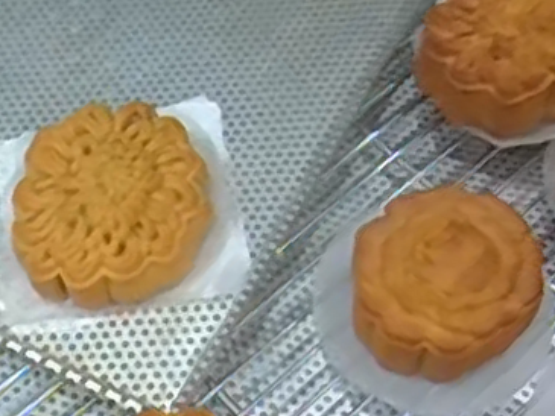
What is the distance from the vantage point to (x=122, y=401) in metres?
0.365

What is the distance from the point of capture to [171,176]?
0.389 m

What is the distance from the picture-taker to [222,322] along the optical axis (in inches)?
14.96

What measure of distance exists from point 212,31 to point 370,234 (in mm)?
155

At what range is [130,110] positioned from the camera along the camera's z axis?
0.409 metres

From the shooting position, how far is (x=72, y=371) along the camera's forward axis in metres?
0.371

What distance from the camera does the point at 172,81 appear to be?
17.78 inches

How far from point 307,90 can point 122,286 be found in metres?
0.136

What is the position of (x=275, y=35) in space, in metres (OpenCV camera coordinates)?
(-0.001, -0.085, 0.468)

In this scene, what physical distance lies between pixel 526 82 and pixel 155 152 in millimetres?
161

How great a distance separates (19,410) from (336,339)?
133mm

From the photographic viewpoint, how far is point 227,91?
17.55 inches

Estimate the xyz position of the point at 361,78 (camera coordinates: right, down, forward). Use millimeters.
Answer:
(40, -61, 448)

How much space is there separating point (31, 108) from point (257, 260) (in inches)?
5.41

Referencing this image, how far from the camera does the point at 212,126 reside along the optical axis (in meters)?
0.429

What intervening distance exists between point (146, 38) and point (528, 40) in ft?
0.601

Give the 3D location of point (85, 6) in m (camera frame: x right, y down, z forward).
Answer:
(-0.096, -0.101, 0.480)

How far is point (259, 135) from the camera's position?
1.415ft
